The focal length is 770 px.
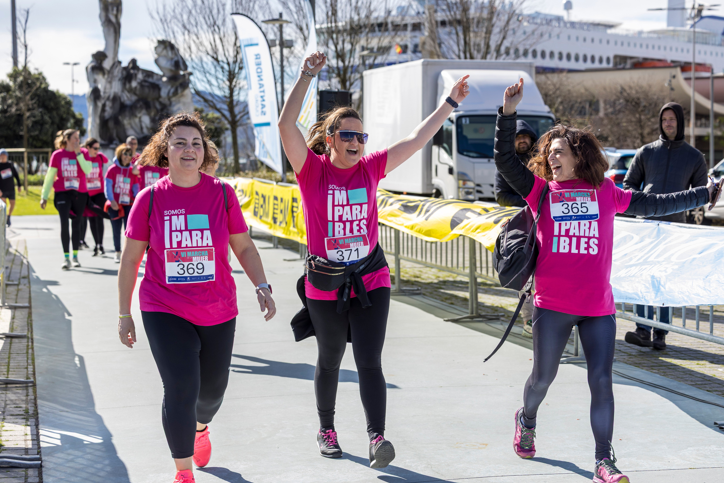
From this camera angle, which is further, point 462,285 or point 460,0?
point 460,0

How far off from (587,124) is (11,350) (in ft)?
16.8

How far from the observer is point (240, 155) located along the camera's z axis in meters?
72.9

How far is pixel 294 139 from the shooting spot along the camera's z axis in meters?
3.75

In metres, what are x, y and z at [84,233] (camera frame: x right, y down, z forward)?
(-5.24, -0.16, 14.47)

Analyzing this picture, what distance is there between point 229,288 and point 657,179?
467 cm

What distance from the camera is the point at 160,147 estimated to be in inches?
145

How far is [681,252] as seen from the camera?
5284mm

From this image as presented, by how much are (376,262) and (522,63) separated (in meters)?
14.7

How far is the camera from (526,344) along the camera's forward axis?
6.89m

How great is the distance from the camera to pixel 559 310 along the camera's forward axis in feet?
12.4

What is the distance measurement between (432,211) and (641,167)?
6.93ft

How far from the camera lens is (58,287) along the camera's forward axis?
9.84 metres

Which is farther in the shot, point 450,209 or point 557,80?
point 557,80

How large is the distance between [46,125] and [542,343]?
1959 inches

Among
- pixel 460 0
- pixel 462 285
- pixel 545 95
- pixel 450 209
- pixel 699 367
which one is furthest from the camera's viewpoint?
pixel 545 95

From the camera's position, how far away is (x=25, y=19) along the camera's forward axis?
1339 inches

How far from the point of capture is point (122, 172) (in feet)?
36.6

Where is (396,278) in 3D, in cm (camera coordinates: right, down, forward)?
(43, 46, 949)

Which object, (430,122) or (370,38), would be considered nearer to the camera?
(430,122)

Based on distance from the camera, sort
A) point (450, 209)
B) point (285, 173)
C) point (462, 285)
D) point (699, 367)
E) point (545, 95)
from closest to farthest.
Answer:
1. point (699, 367)
2. point (450, 209)
3. point (462, 285)
4. point (285, 173)
5. point (545, 95)

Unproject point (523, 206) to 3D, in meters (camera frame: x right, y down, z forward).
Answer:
(1.46, -0.32, 6.96)

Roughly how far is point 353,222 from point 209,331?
900 millimetres
